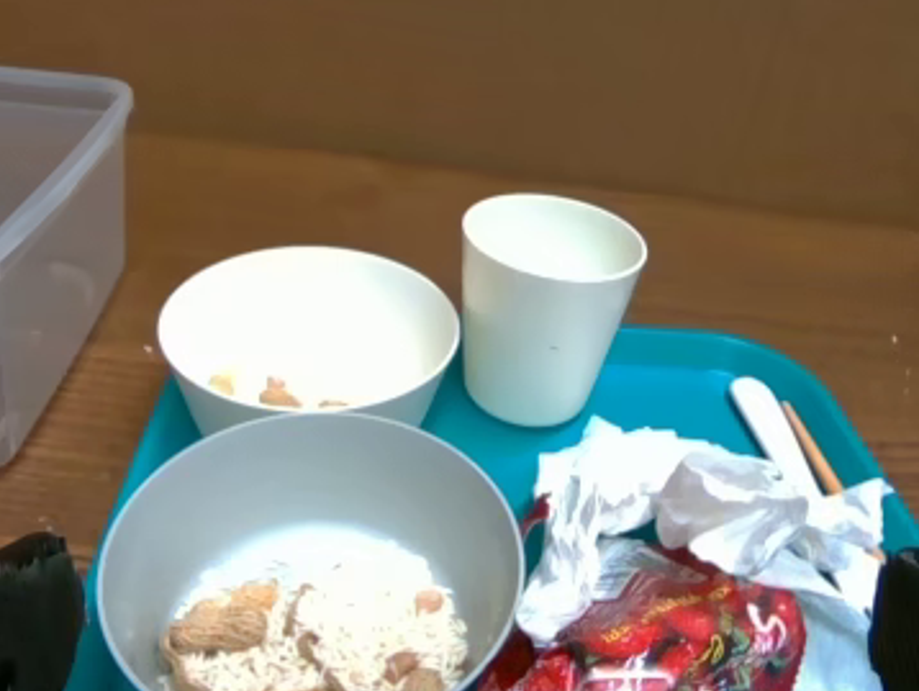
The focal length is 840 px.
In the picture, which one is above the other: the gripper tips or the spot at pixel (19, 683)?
the gripper tips
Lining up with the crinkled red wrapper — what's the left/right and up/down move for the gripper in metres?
right: 0.052 m; down: 0.106 m
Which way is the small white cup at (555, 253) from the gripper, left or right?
right
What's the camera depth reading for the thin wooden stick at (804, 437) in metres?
roughly 0.381 m
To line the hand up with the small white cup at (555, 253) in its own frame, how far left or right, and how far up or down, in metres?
right: 0.035 m; down: 0.083 m
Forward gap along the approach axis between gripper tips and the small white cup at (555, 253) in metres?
roughly 0.278 m
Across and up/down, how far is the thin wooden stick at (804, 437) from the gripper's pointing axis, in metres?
right: 0.149 m; down: 0.158 m
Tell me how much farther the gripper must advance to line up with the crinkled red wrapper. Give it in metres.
roughly 0.079 m
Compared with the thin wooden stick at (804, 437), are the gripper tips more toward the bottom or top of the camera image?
bottom
